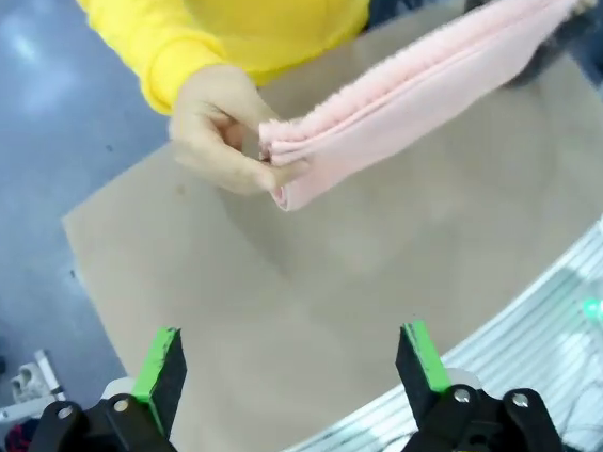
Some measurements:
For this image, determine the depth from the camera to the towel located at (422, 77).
Approximately 9.7 inches.
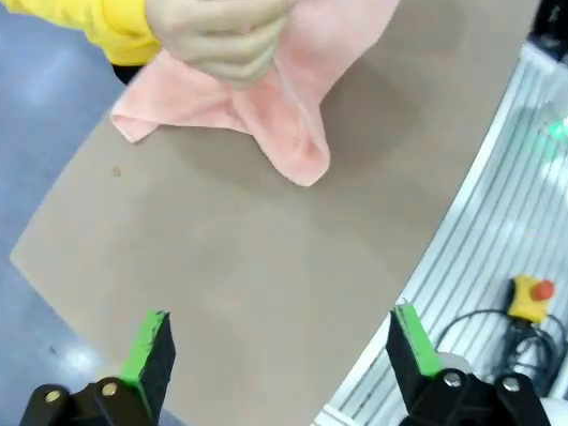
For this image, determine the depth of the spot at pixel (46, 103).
Approximately 66.1 inches.
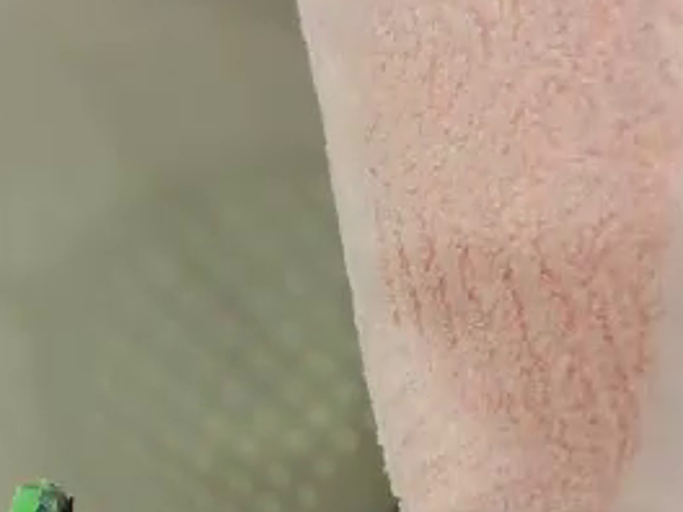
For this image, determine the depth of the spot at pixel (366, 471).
Approximately 21.1 inches.
